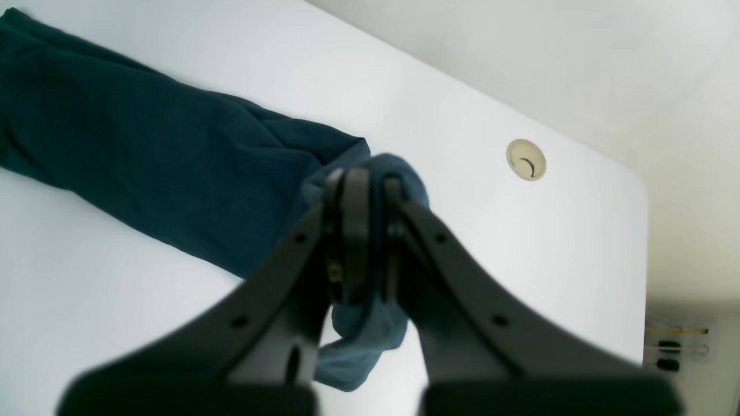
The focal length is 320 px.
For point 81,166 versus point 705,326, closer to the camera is point 81,166.
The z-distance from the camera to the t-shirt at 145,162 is 33 cm.
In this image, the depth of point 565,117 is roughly 53 cm.
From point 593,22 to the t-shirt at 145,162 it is 55 cm.
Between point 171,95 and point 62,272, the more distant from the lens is point 171,95.
